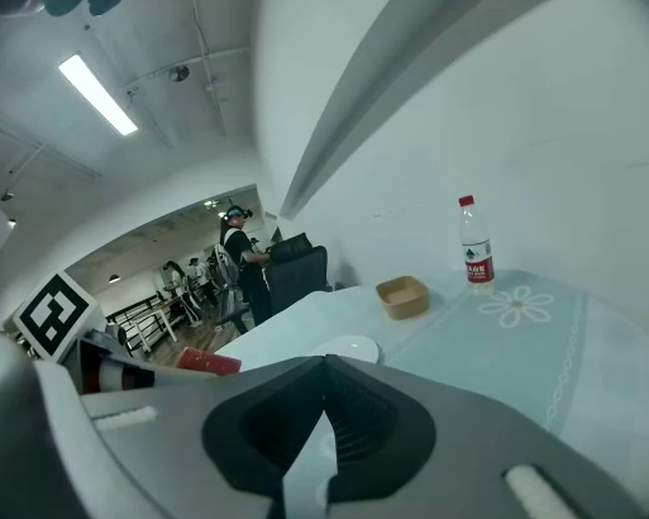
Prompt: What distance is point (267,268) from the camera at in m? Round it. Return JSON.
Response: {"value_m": 1.5}

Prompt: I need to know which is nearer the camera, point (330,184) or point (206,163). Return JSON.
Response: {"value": "point (330,184)"}

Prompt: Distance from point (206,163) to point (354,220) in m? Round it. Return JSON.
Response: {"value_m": 3.0}

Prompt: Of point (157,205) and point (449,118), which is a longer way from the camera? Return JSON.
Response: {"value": "point (157,205)"}

